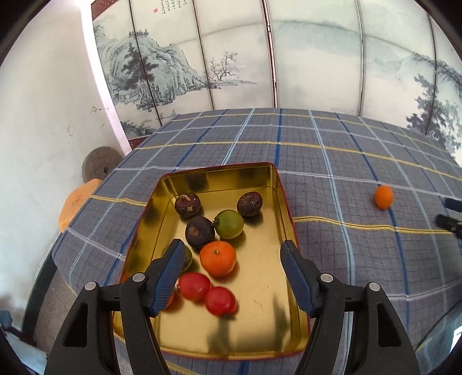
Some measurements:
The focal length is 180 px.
How about the orange fruit at <217, 257>, does it exceed 70 millimeters across? no
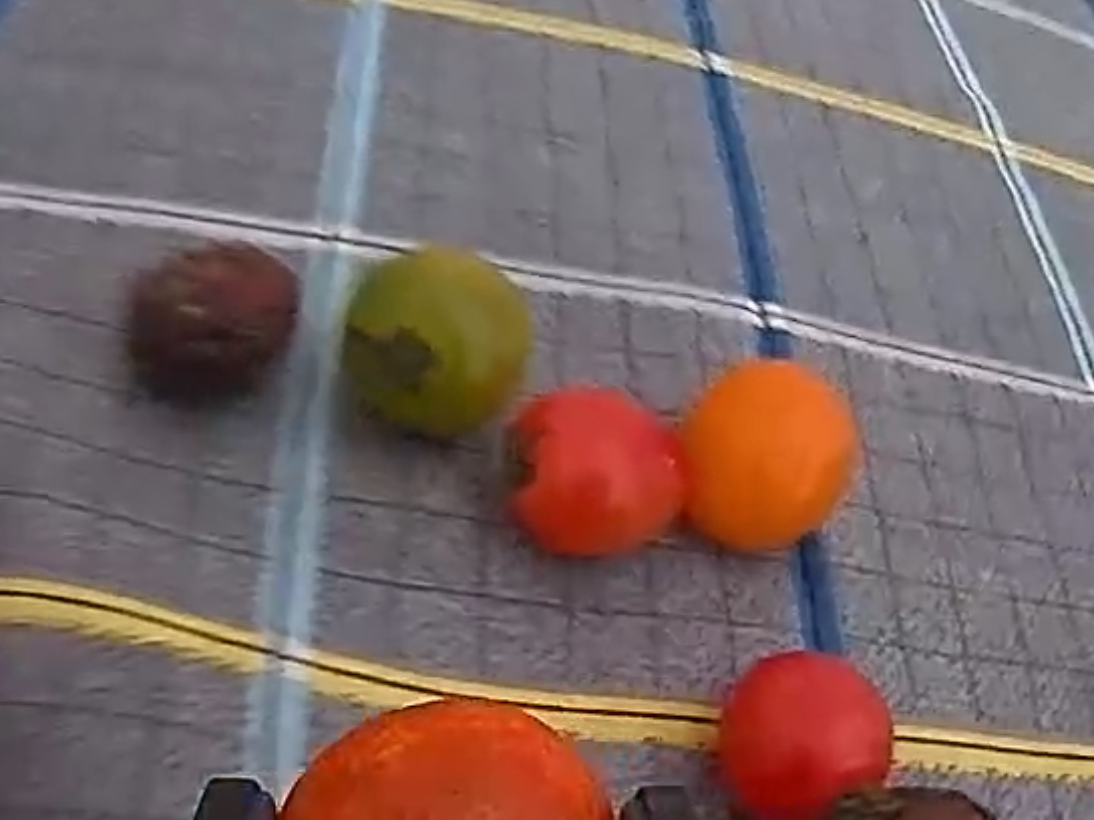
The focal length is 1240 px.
How about the dark brown fruit at <206, 326>, does it exceed 71 millimeters across? no
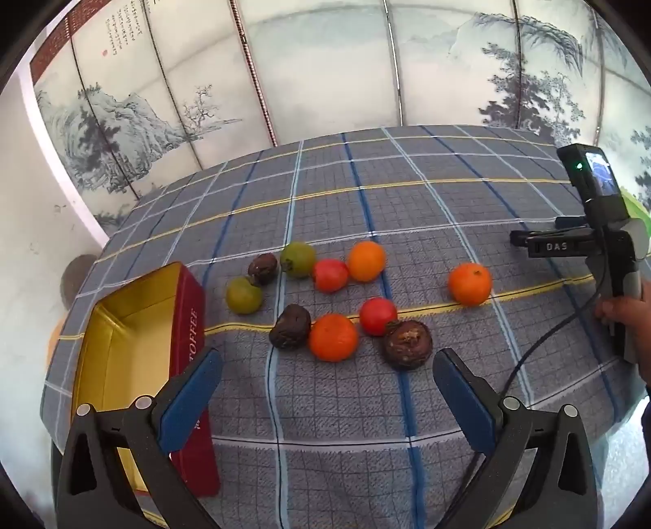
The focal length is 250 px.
How about the orange at <333, 338>, does it exceed 80 millimeters across? no
